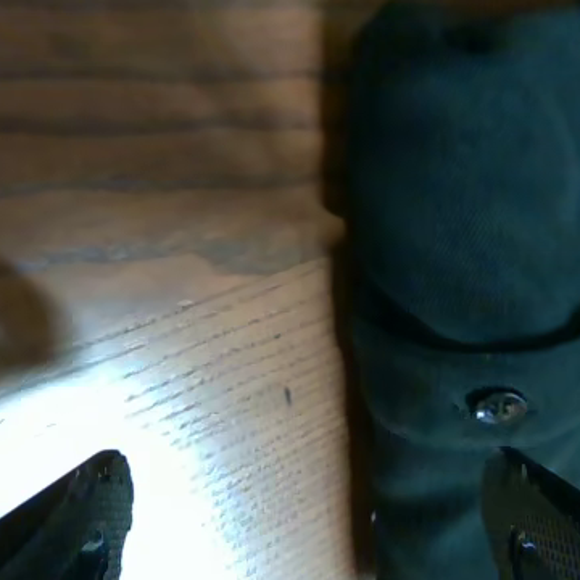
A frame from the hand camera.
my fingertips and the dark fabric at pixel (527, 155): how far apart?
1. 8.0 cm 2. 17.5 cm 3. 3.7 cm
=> 1.
